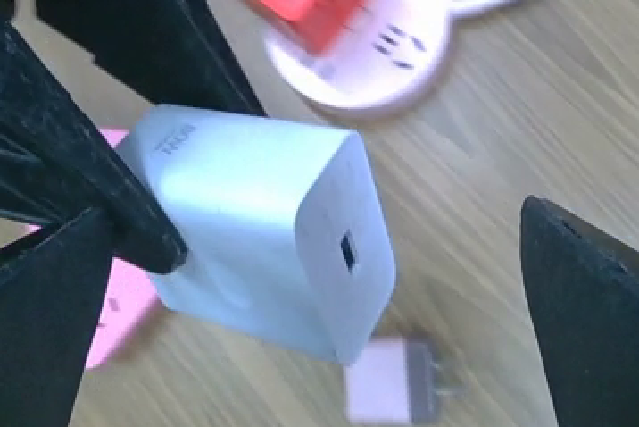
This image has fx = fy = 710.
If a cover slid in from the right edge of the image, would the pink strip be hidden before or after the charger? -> after
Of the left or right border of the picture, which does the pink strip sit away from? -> right
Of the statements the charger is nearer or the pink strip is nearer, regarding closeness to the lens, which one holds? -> the charger is nearer
